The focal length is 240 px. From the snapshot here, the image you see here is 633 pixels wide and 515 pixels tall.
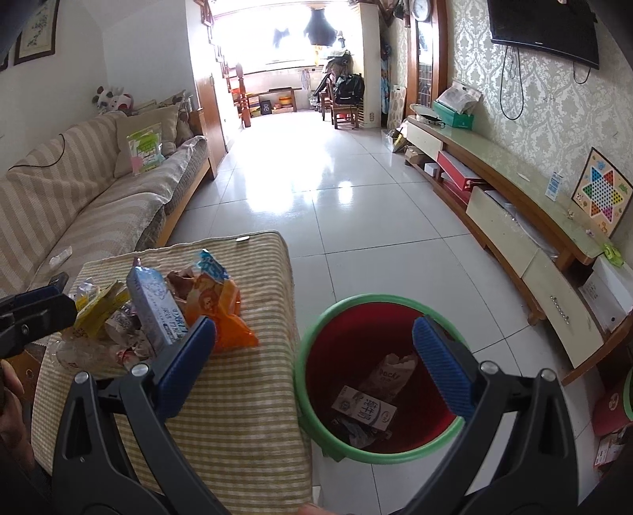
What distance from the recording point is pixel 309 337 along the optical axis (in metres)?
0.303

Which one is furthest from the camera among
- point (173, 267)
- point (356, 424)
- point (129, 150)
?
point (129, 150)

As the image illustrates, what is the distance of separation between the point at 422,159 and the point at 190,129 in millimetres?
1699

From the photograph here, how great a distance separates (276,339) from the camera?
294 millimetres

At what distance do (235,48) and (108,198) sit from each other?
11.647ft

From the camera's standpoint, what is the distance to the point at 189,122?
1447 mm

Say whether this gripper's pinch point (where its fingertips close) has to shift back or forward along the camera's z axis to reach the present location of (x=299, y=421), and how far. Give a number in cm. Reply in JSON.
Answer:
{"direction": "forward", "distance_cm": 10.2}

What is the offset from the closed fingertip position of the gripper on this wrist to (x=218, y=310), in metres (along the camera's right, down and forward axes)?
(-0.122, 0.041, 0.151)

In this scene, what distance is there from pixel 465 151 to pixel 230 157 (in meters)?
2.052

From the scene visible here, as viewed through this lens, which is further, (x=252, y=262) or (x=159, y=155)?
(x=159, y=155)

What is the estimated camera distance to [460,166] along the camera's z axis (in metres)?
1.081

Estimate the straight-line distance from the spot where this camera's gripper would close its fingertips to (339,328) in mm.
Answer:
238

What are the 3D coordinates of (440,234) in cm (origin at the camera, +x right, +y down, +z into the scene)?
(63.7, -7.0, 112.3)

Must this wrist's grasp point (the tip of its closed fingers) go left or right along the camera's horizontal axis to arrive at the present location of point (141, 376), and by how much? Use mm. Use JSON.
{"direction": "left", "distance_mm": 59}

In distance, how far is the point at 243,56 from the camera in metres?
3.006

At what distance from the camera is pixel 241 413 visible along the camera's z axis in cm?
21.8

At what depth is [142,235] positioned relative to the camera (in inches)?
29.81

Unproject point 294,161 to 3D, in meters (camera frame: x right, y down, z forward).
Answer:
(-0.173, -0.734, 1.956)

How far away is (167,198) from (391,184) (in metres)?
1.348

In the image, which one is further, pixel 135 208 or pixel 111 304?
pixel 135 208

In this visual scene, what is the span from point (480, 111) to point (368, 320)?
168.0cm

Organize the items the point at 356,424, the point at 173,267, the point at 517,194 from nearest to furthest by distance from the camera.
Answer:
1. the point at 356,424
2. the point at 173,267
3. the point at 517,194

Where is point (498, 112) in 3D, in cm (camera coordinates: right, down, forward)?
(114.6, -84.9, 101.2)

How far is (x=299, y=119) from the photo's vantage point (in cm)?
332.7

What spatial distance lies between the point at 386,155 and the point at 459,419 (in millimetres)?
2090

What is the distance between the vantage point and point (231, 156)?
2.229 metres

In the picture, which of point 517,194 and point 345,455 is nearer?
point 345,455
